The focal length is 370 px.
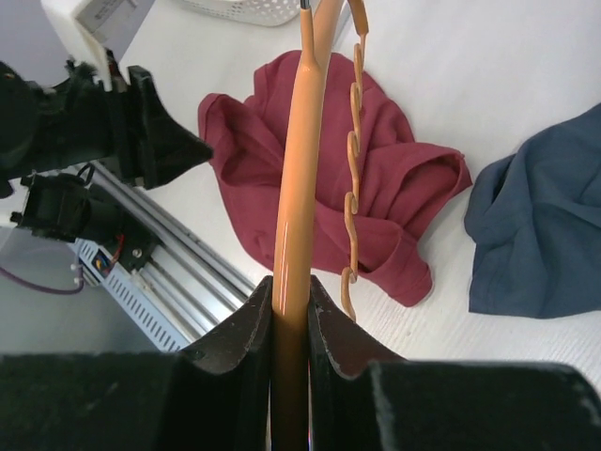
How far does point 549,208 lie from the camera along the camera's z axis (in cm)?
31.4

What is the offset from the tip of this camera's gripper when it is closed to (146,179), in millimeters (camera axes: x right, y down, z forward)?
(-129, -62, 166)

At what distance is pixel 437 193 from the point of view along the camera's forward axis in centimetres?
36.4

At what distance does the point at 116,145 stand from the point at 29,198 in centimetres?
24.5

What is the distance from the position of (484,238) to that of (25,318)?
0.746 m

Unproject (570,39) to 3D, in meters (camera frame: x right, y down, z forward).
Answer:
(0.273, -0.190, 0.367)

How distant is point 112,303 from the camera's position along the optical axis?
1.852ft

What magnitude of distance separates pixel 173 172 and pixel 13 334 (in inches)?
22.04

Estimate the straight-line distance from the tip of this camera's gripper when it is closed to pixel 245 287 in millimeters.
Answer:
335

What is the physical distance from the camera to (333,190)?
40.7 centimetres

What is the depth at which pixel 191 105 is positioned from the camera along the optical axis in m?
0.583

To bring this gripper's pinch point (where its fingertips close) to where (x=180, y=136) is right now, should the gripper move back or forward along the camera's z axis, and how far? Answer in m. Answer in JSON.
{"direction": "forward", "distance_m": 0.180}

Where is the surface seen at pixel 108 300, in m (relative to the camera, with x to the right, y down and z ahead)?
(-0.299, 0.112, 0.570)

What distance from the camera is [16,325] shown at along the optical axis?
656 millimetres

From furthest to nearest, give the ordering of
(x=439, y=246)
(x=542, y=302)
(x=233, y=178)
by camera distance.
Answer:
(x=233, y=178)
(x=439, y=246)
(x=542, y=302)

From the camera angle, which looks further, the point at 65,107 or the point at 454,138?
the point at 454,138

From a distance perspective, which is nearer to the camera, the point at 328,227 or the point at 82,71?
the point at 82,71

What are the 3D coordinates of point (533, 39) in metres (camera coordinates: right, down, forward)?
(0.245, -0.198, 0.382)

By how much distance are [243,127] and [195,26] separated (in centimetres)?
29.2

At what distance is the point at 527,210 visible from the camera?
30.4cm

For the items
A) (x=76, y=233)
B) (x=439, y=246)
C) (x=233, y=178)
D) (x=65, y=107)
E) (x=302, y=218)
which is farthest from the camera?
(x=76, y=233)

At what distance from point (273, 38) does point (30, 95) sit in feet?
1.337

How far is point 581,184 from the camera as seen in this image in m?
0.322

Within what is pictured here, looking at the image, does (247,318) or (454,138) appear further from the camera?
(454,138)

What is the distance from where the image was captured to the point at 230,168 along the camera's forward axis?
0.444 metres

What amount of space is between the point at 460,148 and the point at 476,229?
9.9cm

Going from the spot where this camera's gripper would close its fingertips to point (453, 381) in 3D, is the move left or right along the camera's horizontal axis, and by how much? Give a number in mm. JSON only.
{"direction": "right", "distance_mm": 17}
